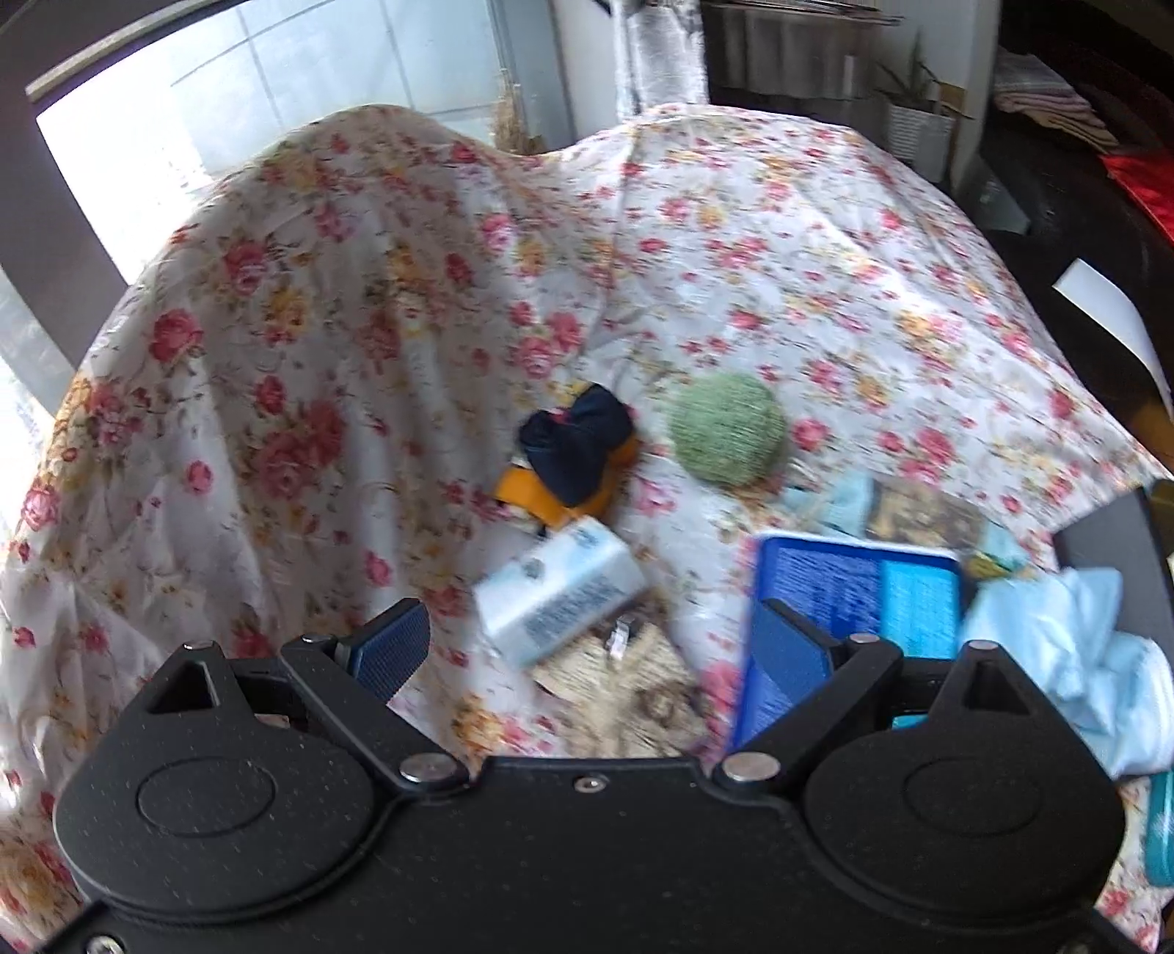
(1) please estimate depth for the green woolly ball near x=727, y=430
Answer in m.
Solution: I'd say 0.266 metres.
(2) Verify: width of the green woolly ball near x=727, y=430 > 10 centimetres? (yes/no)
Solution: no
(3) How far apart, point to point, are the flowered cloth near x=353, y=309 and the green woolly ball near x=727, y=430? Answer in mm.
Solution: Roughly 195 millimetres.
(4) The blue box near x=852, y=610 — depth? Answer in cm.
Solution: Somewhere near 19.0 centimetres.
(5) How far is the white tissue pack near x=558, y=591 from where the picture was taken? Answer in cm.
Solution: Close to 22.6 centimetres.
